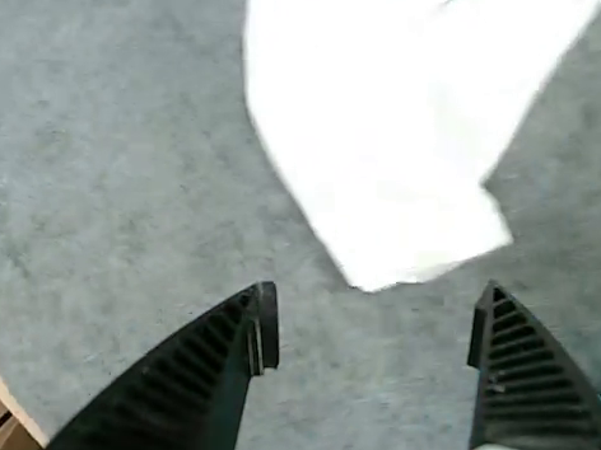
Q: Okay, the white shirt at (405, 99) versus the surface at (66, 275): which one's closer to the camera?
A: white shirt at (405, 99)
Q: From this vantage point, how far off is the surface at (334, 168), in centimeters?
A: 21.3
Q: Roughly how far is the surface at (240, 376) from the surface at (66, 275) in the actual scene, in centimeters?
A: 16.5
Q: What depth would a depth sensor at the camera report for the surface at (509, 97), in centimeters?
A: 21.8
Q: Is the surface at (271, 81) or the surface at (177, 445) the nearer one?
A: surface at (177, 445)
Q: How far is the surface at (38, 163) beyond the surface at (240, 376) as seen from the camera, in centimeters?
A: 12.0
